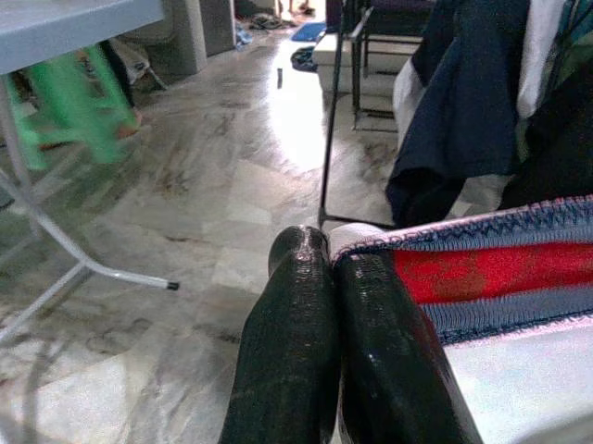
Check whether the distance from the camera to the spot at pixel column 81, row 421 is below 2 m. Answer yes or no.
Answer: Yes
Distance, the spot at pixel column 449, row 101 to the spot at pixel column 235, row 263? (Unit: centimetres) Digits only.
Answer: 76.4
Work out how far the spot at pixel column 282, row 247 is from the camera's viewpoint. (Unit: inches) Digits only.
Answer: 3.3
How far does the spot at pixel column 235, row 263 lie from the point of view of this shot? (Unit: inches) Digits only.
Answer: 43.5
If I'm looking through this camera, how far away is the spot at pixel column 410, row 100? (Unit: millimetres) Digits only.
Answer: 633
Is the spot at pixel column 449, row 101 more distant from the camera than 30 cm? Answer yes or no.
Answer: Yes
